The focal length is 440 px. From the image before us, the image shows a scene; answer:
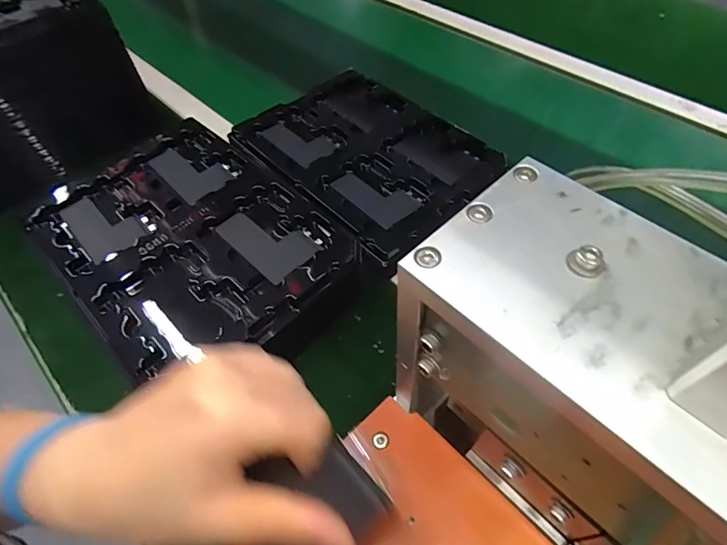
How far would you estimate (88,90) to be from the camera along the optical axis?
527 mm

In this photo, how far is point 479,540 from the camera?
0.221 meters

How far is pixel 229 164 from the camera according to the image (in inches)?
18.55

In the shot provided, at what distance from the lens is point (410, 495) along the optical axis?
238mm

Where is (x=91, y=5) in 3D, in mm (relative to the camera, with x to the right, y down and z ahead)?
(-306, -300, 494)

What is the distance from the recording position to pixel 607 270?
0.499 ft

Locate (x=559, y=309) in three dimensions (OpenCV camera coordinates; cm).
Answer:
(6.5, 1.2, 14.5)

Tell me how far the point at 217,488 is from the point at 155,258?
0.899 ft

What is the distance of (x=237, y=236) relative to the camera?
416 millimetres

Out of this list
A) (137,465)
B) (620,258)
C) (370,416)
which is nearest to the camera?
(620,258)

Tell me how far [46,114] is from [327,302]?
45.4 cm

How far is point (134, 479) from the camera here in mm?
179

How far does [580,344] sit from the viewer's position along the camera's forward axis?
0.138m

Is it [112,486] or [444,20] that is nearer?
[112,486]

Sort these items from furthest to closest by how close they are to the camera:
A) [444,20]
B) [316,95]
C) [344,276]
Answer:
[444,20]
[316,95]
[344,276]

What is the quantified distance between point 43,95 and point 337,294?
1.407ft

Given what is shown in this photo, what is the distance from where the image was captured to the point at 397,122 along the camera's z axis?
549mm

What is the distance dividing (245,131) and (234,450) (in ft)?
1.527

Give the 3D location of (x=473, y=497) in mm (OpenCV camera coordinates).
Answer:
(58, 118, 230)

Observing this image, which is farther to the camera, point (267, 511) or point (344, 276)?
point (344, 276)

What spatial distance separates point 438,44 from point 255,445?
80.2cm

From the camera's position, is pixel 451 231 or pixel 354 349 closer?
pixel 451 231
